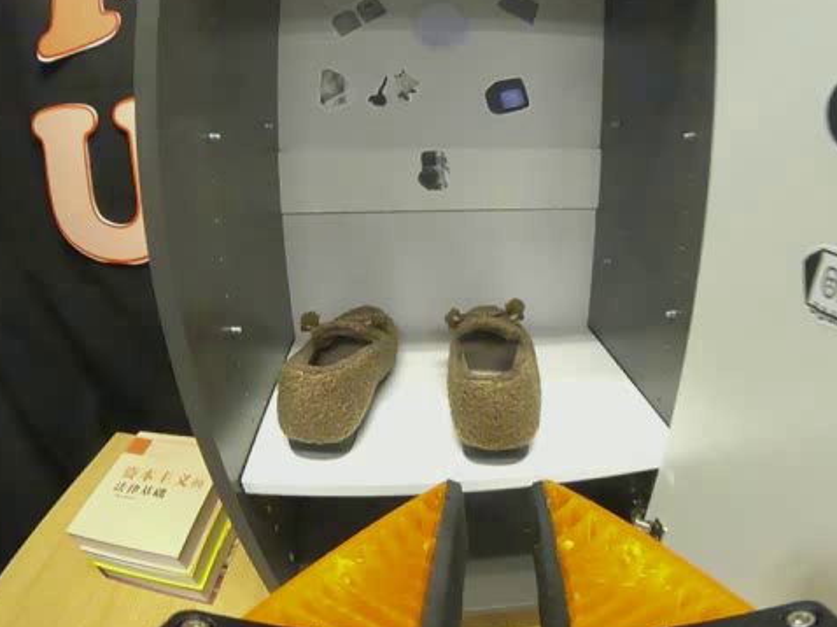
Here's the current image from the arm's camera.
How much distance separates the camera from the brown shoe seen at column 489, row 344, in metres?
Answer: Estimated at 0.469 metres.
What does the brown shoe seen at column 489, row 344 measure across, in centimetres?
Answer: My estimate is 6.3 centimetres.
